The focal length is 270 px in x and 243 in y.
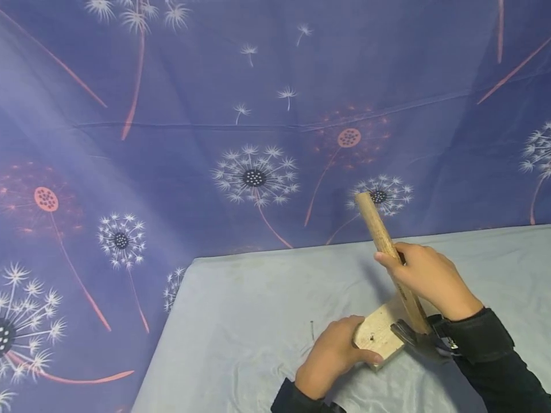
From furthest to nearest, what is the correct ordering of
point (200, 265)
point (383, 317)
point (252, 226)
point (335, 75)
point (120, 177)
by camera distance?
1. point (200, 265)
2. point (252, 226)
3. point (120, 177)
4. point (383, 317)
5. point (335, 75)

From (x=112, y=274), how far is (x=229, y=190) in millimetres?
276

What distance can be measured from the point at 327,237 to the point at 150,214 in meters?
0.43

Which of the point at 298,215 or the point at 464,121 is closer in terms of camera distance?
the point at 464,121

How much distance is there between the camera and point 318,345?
0.41m

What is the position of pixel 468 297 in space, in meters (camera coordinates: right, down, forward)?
(0.245, 0.128, 0.322)

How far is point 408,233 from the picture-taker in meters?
0.66

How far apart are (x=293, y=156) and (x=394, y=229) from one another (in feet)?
1.14

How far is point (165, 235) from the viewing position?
2.222 ft

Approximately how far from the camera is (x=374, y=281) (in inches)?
23.45

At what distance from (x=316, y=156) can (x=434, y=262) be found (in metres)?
0.28

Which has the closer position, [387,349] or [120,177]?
[387,349]

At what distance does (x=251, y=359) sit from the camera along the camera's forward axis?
0.52 metres

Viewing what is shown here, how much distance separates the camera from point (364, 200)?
44.4 cm

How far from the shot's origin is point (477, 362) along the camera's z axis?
11.76 inches

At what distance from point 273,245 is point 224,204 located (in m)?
0.20

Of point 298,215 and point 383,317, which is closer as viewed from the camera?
point 383,317

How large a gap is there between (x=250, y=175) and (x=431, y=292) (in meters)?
0.38

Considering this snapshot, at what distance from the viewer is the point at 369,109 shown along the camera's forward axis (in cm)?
42.6

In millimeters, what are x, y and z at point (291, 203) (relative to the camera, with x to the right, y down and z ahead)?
(35, -8, 595)

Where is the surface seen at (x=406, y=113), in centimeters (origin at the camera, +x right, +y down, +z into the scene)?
(21.9, -17.2, 43.2)

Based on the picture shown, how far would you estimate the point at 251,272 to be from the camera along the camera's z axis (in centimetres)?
70.8

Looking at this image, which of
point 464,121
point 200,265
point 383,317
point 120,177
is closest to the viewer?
point 464,121
